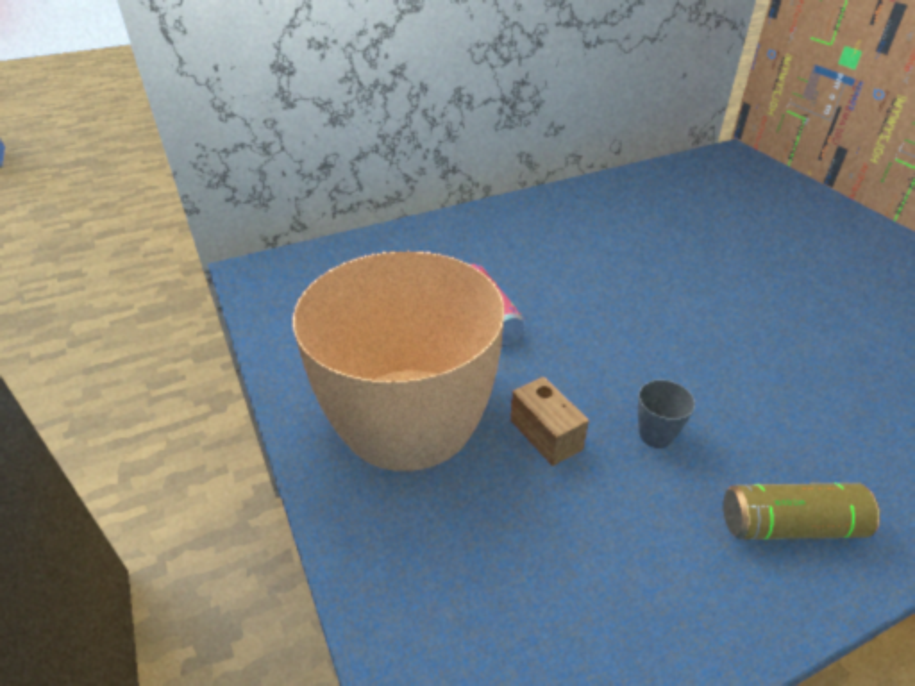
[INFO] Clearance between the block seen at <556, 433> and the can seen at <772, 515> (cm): 15.3
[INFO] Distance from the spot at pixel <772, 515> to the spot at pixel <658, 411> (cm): 17.7
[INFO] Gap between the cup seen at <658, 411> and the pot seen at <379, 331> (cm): 16.1
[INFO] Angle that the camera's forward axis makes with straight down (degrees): 49
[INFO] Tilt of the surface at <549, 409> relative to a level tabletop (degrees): 0
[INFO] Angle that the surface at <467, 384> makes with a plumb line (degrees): 3
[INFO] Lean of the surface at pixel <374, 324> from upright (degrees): 11
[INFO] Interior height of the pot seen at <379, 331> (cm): 16.4
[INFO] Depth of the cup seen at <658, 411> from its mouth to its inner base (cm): 6.0
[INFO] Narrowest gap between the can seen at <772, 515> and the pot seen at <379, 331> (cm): 26.2
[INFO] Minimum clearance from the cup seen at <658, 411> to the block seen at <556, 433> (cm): 6.0
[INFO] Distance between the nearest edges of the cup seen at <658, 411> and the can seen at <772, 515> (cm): 8.0
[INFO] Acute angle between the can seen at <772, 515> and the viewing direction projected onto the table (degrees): 90
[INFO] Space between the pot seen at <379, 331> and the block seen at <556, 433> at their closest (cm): 2.6
